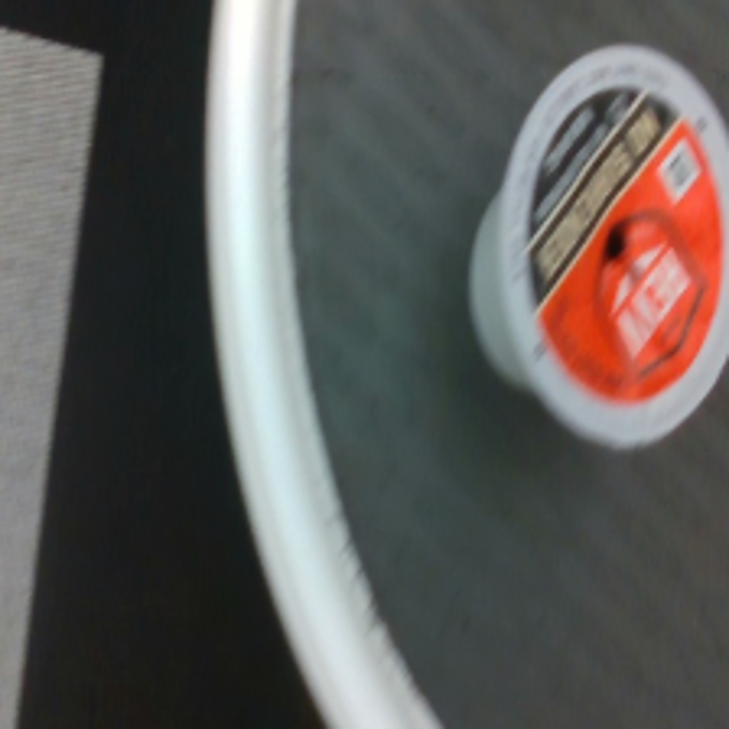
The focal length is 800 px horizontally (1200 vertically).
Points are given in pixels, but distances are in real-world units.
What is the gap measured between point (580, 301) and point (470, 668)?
73 millimetres

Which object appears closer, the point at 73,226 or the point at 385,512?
the point at 385,512

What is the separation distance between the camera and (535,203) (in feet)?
0.518

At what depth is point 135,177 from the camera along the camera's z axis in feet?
1.174

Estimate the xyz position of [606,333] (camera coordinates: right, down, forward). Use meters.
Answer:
(0.046, -0.004, 0.159)

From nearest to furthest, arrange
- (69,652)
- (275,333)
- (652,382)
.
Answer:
(652,382)
(275,333)
(69,652)

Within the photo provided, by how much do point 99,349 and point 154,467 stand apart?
0.137ft

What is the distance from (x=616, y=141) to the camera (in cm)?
16.0

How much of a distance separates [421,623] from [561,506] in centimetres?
4.1

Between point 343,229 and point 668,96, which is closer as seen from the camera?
point 668,96

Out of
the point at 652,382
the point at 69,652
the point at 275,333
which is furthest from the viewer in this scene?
the point at 69,652

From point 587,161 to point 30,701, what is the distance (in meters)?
0.291

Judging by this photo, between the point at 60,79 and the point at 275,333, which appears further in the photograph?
the point at 60,79

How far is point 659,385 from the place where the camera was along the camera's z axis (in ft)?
0.524

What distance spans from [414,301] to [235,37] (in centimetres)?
5.9

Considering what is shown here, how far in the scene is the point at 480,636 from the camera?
199 mm

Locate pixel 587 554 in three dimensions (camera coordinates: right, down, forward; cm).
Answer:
(5.3, 3.2, 20.3)

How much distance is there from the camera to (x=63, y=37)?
1.173 feet

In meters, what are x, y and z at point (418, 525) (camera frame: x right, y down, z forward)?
(0.010, 0.026, 0.197)

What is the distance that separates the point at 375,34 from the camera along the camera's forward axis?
196 mm

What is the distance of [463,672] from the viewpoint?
19.8 cm

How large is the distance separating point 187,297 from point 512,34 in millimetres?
199

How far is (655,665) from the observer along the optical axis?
206 mm
